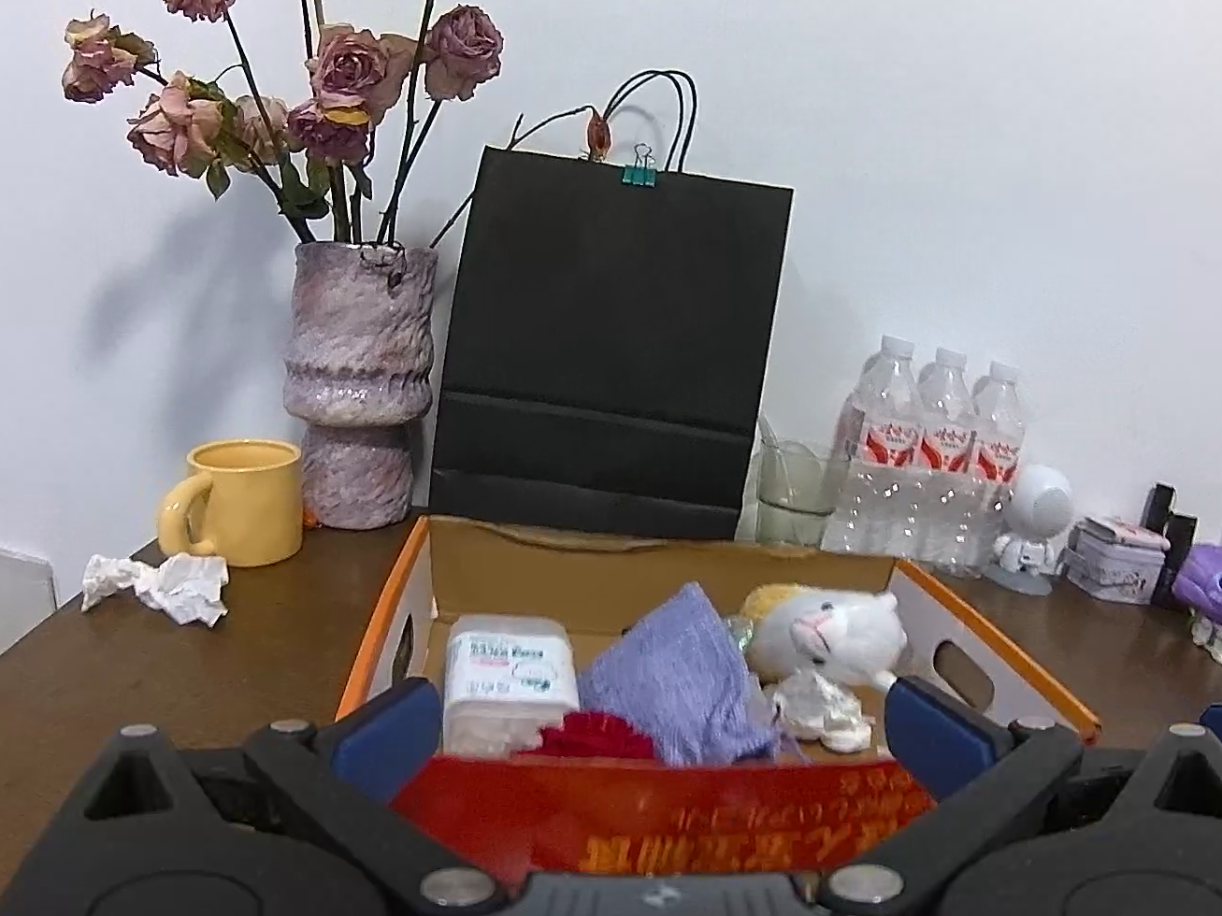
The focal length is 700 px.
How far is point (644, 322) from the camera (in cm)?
53.6
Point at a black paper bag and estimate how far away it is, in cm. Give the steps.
Position in the image: (612, 353)
Edge pixels: (448, 323), (764, 373)
Span in pixels = √((764 − 448)² + (373 − 323)²) = 320 px
Actual span ≈ 25.4 cm
Depth = focal length × actual span ÷ span in pixels = 700 × 25.4 ÷ 320 = 55.6 cm
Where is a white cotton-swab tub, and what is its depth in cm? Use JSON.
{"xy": [507, 680], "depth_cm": 31.1}
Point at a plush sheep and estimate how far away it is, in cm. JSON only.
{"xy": [832, 634], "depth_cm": 33.5}
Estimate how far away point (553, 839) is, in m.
0.232
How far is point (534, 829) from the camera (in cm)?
22.9
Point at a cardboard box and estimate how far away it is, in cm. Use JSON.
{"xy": [668, 811], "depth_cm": 23.5}
